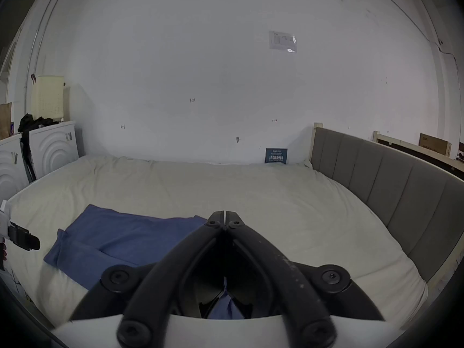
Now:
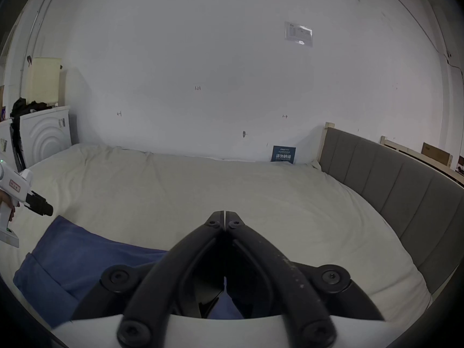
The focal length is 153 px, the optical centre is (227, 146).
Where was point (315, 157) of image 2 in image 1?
[306, 156]
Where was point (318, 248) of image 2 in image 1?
[301, 235]
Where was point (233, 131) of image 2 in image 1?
[227, 137]
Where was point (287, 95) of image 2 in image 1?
[276, 100]
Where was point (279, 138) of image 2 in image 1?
[271, 141]
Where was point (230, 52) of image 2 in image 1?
[220, 65]
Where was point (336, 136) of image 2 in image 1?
[324, 135]
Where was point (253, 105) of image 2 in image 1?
[244, 112]
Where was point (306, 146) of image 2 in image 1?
[297, 147]
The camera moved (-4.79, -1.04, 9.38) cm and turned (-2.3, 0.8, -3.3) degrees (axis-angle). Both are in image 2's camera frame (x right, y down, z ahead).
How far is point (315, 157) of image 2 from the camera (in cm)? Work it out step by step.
Same point in image 1: (306, 156)
Lens distortion: too large to triangulate
Depth ≈ 107.0 cm
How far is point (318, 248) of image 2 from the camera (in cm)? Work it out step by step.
Same point in image 1: (301, 235)
Lens distortion: too large to triangulate
Depth ≈ 33.4 cm
